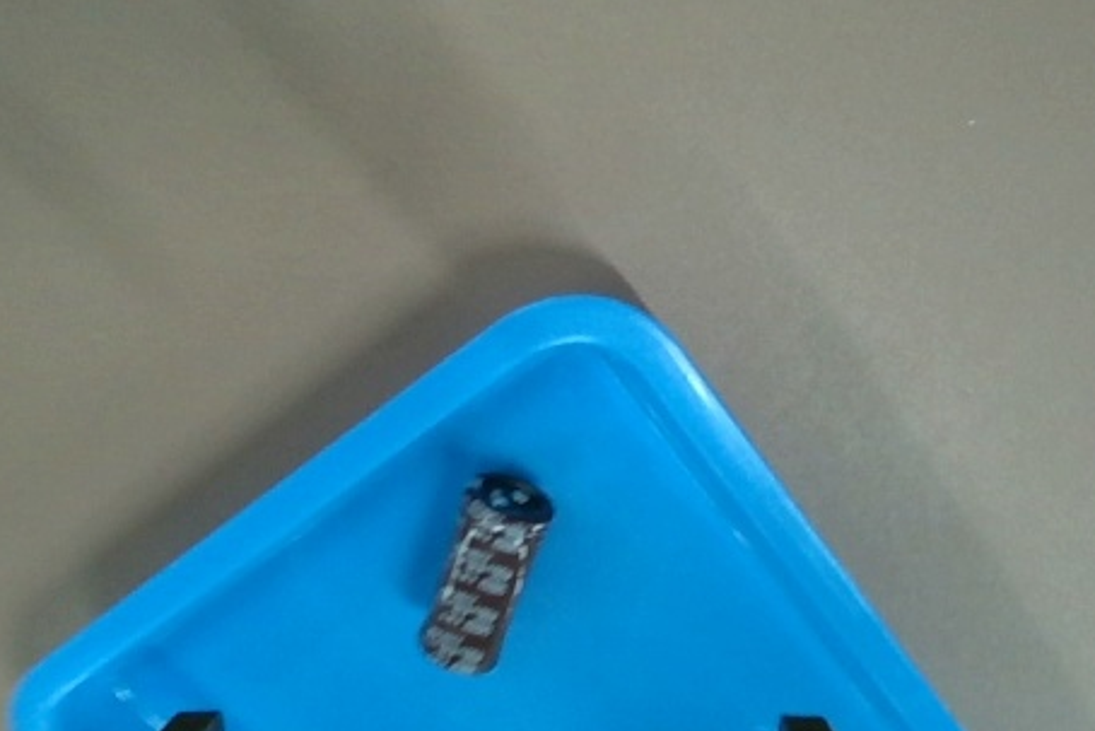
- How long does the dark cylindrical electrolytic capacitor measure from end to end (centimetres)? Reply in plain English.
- Measured along its longest side, the dark cylindrical electrolytic capacitor is about 6.6 centimetres.
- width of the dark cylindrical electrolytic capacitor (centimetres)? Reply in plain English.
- The dark cylindrical electrolytic capacitor has a width of 2.4 centimetres.
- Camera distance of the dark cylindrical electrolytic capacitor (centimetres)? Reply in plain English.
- Measured from the camera, the dark cylindrical electrolytic capacitor is 28.6 centimetres away.
